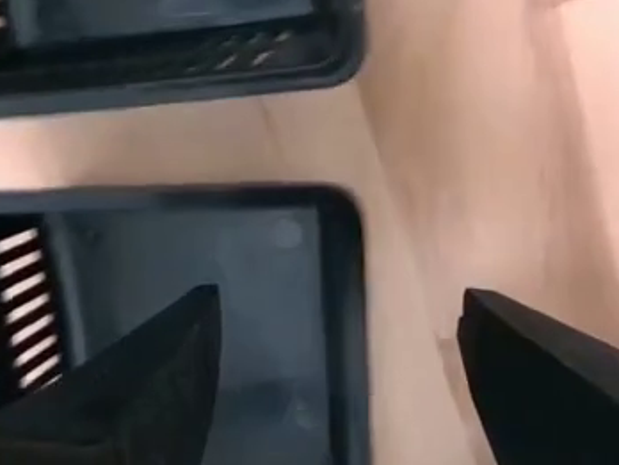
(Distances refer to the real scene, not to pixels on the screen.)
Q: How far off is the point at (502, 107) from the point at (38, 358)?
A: About 151 millimeters
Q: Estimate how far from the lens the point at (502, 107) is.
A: About 148 millimeters
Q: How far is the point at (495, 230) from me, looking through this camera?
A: About 158 millimeters
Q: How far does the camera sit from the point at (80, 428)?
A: About 56 millimeters
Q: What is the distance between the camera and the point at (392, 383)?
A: About 176 millimeters
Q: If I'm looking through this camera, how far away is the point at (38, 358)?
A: About 173 millimeters
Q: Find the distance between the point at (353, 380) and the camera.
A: About 175 millimeters
